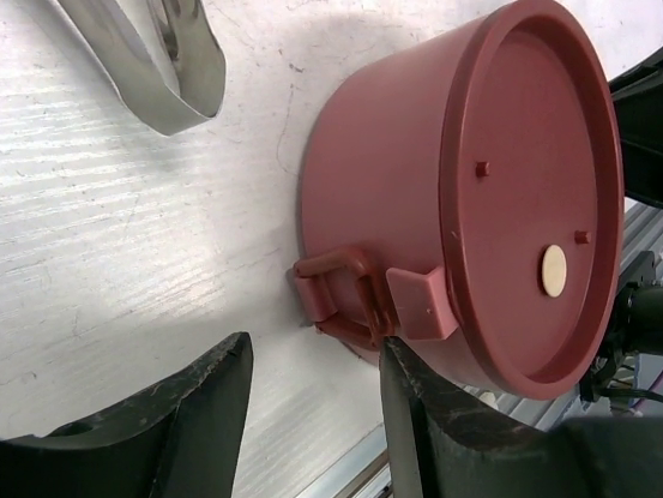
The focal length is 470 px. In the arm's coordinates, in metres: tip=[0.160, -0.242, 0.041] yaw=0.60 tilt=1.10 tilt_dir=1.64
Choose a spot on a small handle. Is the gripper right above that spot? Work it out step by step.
Small handle: pixel (353, 258)
Going straight down, the gripper lands at: (258, 338)
Offset right in the picture ≈ 0.009 m
Offset up in the picture ≈ 0.027 m
Picture right, in the arm's axes = (cos(yaw), sin(yaw)) = (cos(0.60), sin(0.60)) = (0.825, 0.565)
Picture up, in the arm's axes = (-sin(yaw), cos(yaw)) = (-0.565, 0.825)
Move = offset right × picture right + offset up × picture up = 0.009 × (0.825, 0.565) + 0.027 × (-0.565, 0.825) = (-0.008, 0.027) m
Target = tip + move = (0.160, -0.242) + (-0.008, 0.027) = (0.152, -0.215) m
Distance to move = √((-0.008)² + 0.027²) = 0.028 m
Lined up (within 0.02 m)? 0.028 ≥ 0.02, so no
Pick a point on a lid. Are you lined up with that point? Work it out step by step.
Lid: pixel (530, 210)
Going straight down, the gripper lands at: (258, 338)
Offset right in the picture ≈ 0.079 m
Offset up in the picture ≈ 0.048 m
Picture right, in the arm's axes = (cos(yaw), sin(yaw)) = (cos(0.60), sin(0.60)) = (0.825, 0.565)
Picture up, in the arm's axes = (-sin(yaw), cos(yaw)) = (-0.565, 0.825)
Move = offset right × picture right + offset up × picture up = 0.079 × (0.825, 0.565) + 0.048 × (-0.565, 0.825) = (0.038, 0.084) m
Target = tip + move = (0.160, -0.242) + (0.038, 0.084) = (0.198, -0.158) m
Distance to move = √(0.038² + 0.084²) = 0.092 m
Lined up (within 0.02 m)? 0.092 ≥ 0.02, so no
